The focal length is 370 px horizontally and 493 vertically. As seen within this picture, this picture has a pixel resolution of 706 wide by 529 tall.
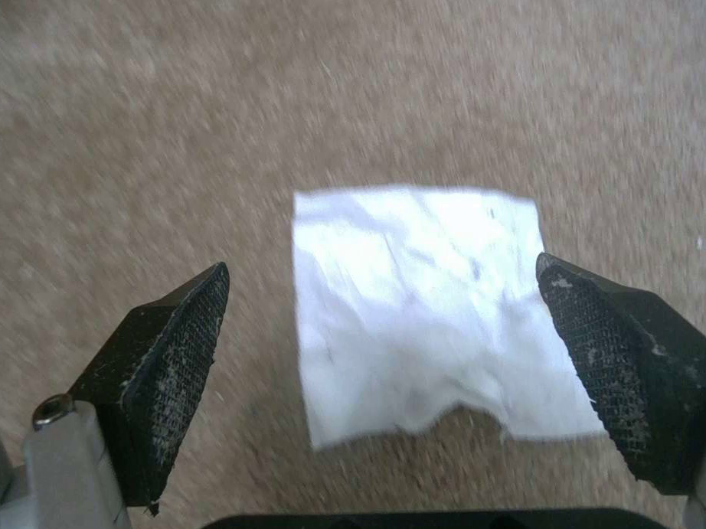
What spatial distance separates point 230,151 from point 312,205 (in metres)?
0.052

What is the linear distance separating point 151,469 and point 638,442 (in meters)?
0.108

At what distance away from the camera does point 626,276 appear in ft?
0.658

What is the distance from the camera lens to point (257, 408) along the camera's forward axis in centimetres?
16.1

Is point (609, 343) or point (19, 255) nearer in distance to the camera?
point (609, 343)

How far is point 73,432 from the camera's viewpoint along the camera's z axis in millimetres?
66

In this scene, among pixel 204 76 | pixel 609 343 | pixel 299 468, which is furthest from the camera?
pixel 204 76

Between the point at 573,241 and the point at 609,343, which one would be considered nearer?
the point at 609,343

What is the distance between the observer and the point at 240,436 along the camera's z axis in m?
0.156

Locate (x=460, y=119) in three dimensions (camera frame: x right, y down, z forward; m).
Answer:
(0.066, -0.067, 0.229)

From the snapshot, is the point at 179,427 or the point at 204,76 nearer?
the point at 179,427

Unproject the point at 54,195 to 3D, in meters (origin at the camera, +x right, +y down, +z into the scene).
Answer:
(-0.148, -0.026, 0.182)

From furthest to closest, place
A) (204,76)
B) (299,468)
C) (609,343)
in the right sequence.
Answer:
1. (204,76)
2. (299,468)
3. (609,343)

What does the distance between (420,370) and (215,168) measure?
13.1cm

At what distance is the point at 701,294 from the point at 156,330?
0.858 ft

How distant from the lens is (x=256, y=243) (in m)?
0.184

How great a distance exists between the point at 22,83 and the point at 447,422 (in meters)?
0.263

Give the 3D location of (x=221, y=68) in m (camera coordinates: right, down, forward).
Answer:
(-0.080, -0.089, 0.223)

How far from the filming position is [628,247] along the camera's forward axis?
0.207 metres

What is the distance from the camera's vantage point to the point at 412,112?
0.742 feet

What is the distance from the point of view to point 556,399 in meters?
0.171

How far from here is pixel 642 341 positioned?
0.081m
